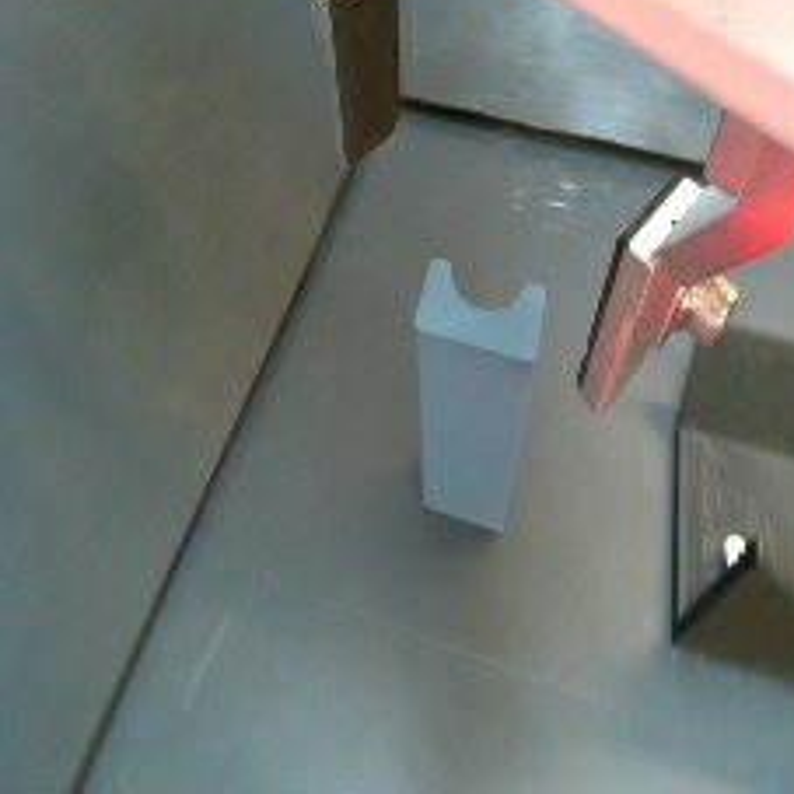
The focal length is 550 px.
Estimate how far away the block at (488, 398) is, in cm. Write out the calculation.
Actual size ≈ 3.6 cm
Opposite edges: (422, 387), (525, 405)
Apparent size = √((525 − 422)² + (405 − 387)²) = 105 px
Depth = focal length × actual size / apparent size = 550 × 3.6 / 105 = 18.9 cm
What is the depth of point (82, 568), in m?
0.207
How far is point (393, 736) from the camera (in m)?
0.209
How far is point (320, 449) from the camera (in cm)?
26.4
